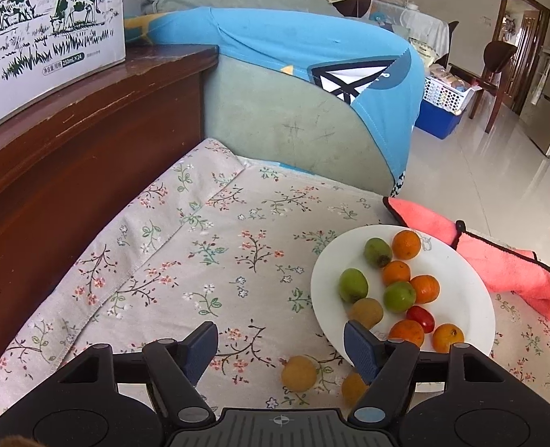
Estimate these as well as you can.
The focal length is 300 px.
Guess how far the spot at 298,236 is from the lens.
Approx. 34.7 cm.
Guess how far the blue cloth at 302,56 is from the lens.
Approx. 35.5 cm.
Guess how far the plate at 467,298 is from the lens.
Approx. 27.3 cm.
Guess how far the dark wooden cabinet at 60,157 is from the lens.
Approx. 20.8 cm.
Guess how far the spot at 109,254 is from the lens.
Approx. 26.2 cm.
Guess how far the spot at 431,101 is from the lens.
Approx. 146.2 cm.
